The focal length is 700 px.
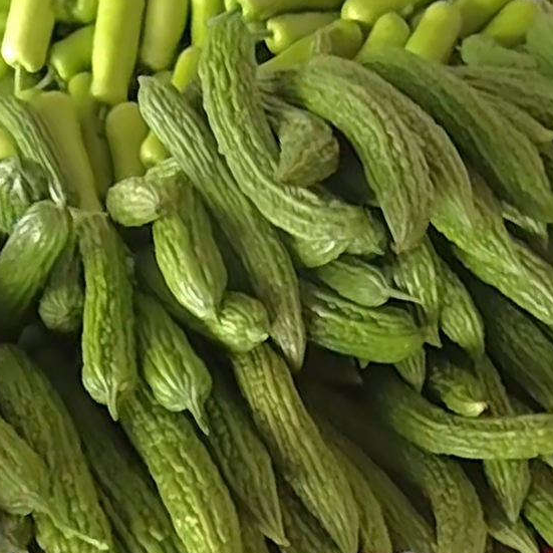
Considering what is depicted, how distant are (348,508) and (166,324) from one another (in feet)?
0.67

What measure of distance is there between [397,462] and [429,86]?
37.4 cm

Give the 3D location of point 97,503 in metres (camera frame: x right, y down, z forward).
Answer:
(-0.127, 0.161, 0.489)

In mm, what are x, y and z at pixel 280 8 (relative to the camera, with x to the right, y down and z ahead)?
(7, -386, 1063)

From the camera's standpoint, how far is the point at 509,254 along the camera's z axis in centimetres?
58.5

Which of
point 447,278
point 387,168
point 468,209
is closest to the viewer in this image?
point 387,168

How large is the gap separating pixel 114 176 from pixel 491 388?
1.919ft

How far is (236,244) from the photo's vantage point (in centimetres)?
59.3

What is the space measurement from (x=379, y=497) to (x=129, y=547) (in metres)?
0.24

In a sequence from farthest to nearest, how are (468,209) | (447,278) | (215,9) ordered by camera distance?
(215,9) → (447,278) → (468,209)

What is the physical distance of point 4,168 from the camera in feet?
1.92

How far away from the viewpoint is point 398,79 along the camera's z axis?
75.6 centimetres

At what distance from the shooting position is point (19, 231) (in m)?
0.58

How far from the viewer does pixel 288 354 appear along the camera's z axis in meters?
0.57

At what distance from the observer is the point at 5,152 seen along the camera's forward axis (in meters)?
0.95

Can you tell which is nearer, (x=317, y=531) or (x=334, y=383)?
(x=317, y=531)

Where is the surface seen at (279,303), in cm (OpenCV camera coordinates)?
(0.3, 2.3, 57.2)

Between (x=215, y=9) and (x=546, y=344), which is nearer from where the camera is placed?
(x=546, y=344)

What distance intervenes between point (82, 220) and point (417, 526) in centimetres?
41.6

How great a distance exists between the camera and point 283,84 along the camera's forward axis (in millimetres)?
667

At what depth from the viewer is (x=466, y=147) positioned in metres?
0.68

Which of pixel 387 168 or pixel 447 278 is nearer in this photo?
pixel 387 168

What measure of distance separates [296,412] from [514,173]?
0.993ft
